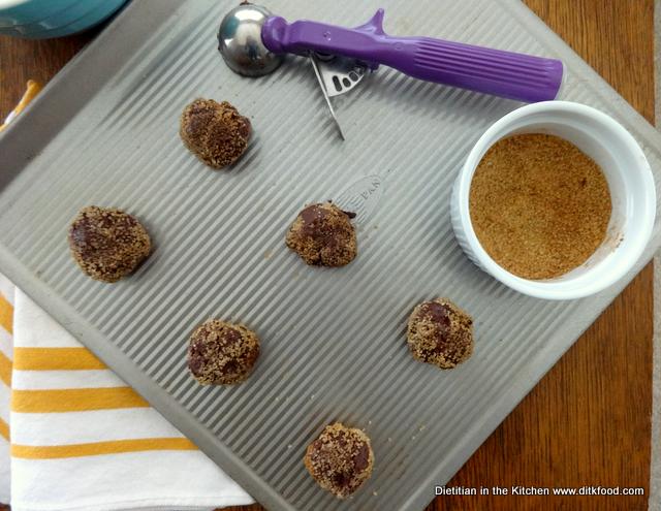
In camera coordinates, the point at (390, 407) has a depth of 394mm.
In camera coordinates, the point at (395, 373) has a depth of 393mm.
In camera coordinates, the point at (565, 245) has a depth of 373mm.
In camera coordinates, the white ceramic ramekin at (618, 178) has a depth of 361mm.
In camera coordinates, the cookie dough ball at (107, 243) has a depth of 363mm.
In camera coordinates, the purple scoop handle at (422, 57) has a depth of 365mm.
